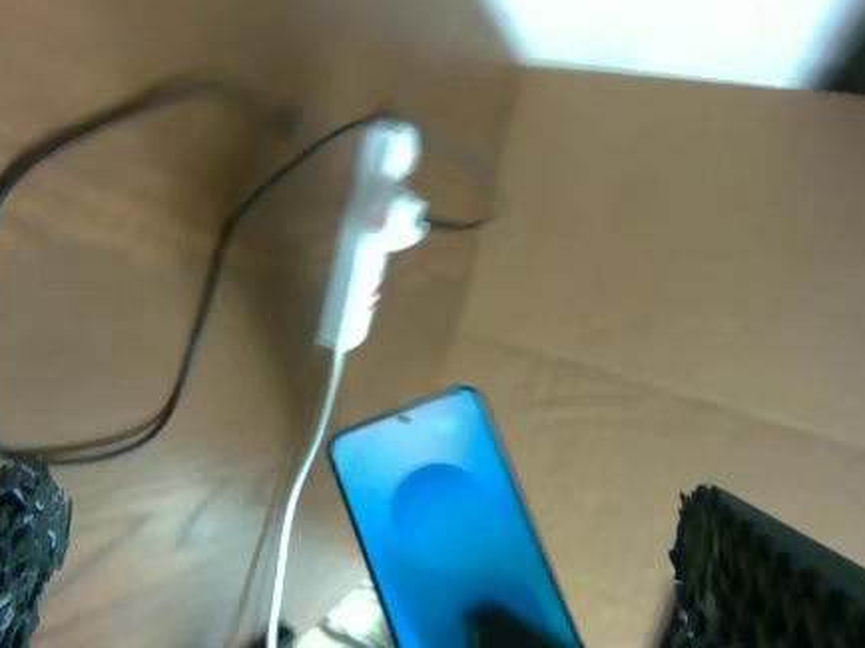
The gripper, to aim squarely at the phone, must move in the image down.
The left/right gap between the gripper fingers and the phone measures 4 cm right.
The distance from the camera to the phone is 28 cm.
